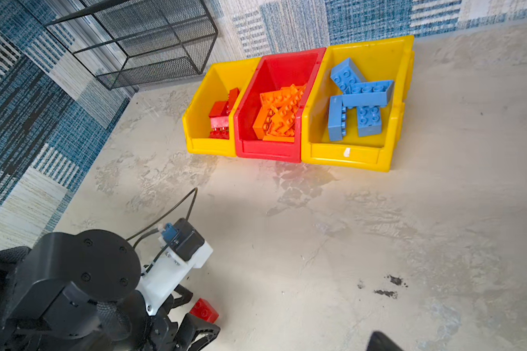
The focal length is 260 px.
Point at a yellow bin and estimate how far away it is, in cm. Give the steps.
Position in the image: (383, 59)
Opposite edges: (348, 166), (363, 42)
Size in pixels = √((363 - 348)² + (166 - 42)²) = 125 px
Physical size ≈ 18.4 cm
Distance from the camera = focal length × physical size / size in pixels = 260 × 18.4 / 125 = 38.3 cm
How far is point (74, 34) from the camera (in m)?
0.732
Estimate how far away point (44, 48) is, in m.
0.675
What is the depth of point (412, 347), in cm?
27.4
